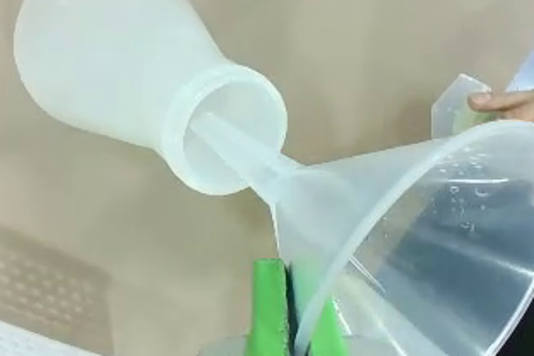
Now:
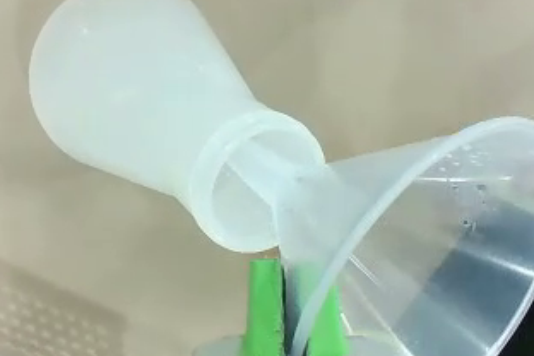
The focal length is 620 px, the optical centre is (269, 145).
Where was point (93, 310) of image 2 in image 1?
[78, 267]
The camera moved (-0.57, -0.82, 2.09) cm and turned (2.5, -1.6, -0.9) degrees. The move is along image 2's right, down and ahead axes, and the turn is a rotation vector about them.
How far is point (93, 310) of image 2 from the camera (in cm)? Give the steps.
In image 1: (78, 267)
Lens distortion: too large to triangulate
Estimated depth ≈ 37.6 cm
